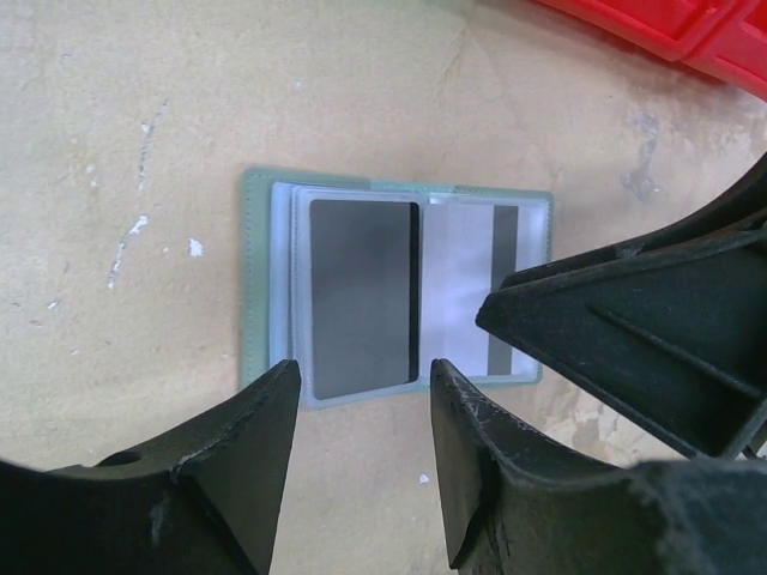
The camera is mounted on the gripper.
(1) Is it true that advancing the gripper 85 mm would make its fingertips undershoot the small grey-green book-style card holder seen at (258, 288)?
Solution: no
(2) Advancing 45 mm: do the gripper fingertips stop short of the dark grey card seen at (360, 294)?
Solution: yes
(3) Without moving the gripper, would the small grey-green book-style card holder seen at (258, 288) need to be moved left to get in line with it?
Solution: no
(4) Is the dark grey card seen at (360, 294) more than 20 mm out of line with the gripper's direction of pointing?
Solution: yes
